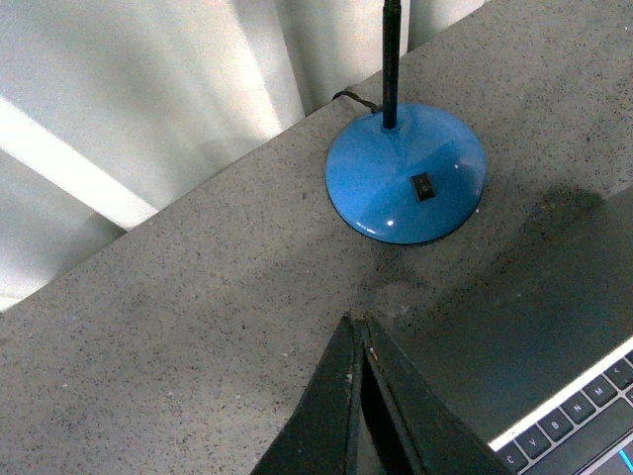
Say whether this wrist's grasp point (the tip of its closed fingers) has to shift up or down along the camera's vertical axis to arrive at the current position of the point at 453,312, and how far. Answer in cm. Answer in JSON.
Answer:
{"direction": "down", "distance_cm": 3.2}

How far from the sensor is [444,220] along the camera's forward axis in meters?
0.33

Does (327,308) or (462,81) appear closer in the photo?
(327,308)

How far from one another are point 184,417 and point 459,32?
458mm

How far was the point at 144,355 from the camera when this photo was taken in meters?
0.33

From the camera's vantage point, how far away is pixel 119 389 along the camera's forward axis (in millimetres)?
324

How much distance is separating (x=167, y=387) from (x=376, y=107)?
0.30 meters

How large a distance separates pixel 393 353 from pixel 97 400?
0.33 m

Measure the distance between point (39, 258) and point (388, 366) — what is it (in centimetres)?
38.6

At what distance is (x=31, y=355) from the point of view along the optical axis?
35.0 cm

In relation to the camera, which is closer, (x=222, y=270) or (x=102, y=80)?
(x=102, y=80)

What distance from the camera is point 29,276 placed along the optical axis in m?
0.36

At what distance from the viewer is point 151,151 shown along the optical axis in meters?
0.33

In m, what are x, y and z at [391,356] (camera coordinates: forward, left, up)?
(0.081, -0.016, -0.023)

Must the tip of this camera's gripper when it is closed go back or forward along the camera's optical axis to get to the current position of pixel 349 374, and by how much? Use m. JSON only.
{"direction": "back", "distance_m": 0.026}

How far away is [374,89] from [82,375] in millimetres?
382

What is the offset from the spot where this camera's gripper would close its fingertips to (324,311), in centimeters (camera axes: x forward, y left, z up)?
(22.1, 0.1, -3.4)

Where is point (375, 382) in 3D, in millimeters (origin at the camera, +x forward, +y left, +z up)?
(79, -12, -28)

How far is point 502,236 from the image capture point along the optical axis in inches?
12.75

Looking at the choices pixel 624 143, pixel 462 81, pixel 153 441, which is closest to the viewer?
pixel 153 441

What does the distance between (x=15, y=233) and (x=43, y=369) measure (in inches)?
4.77

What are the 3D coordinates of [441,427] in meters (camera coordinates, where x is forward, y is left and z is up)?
(0.065, -0.021, -0.030)

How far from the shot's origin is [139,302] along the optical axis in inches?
13.89

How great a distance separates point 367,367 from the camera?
82 millimetres

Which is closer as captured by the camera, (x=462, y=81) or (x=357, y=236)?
(x=357, y=236)

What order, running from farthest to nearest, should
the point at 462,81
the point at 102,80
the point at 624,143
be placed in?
the point at 462,81 → the point at 624,143 → the point at 102,80

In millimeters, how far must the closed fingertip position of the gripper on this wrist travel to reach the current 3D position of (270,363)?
228
